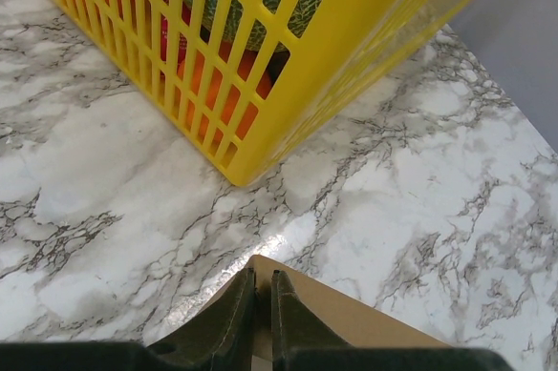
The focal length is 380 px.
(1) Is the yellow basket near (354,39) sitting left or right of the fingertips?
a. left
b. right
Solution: b
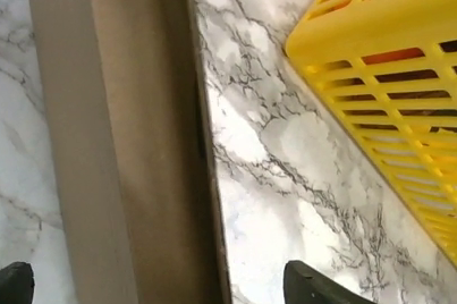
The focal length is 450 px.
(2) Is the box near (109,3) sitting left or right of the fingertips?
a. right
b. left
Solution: b
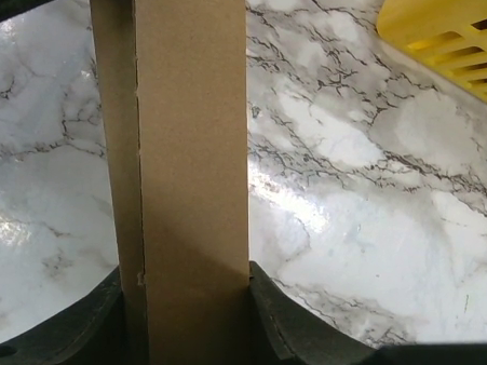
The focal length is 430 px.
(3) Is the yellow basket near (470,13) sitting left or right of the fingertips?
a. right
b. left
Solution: a
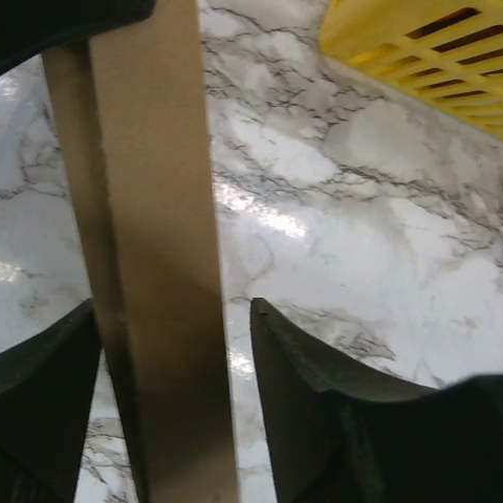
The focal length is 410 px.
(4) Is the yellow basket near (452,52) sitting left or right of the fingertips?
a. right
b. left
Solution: a
